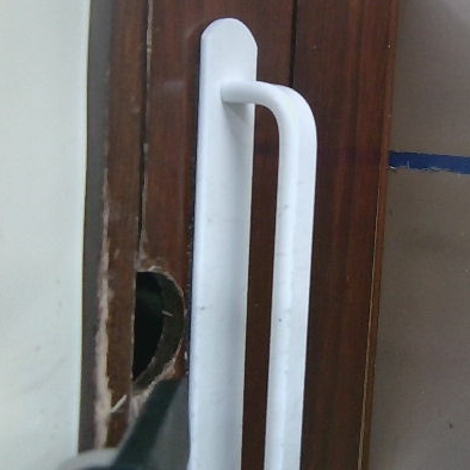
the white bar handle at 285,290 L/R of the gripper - Left
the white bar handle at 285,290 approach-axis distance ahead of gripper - 0.8 inches
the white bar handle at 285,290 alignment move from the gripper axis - Left 0.8 inches; up 0.9 inches
